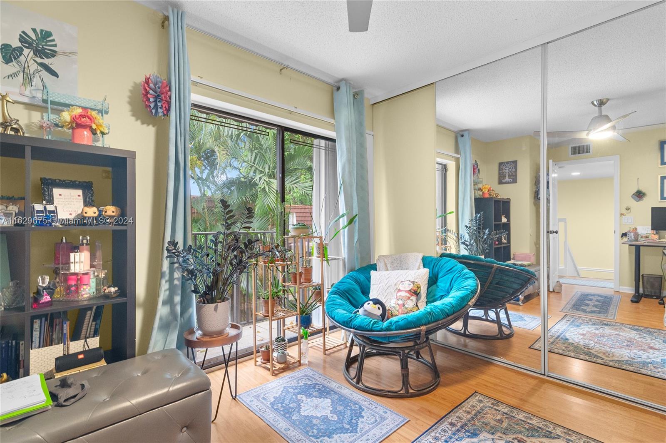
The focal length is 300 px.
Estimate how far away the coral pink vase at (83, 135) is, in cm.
148.2
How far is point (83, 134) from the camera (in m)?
1.438
